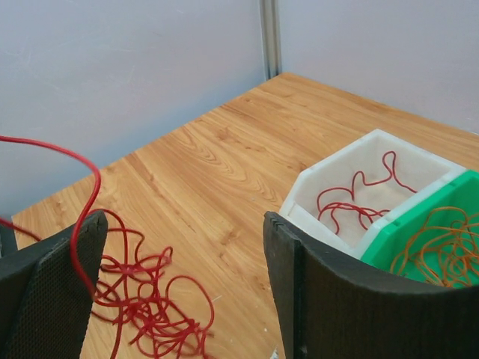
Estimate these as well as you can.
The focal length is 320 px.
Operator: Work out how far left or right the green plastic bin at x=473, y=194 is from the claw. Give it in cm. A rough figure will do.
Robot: right: 31 centimetres
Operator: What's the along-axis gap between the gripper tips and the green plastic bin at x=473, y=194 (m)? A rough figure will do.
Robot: 0.13 metres
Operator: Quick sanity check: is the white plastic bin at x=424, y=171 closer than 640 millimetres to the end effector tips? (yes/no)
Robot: yes
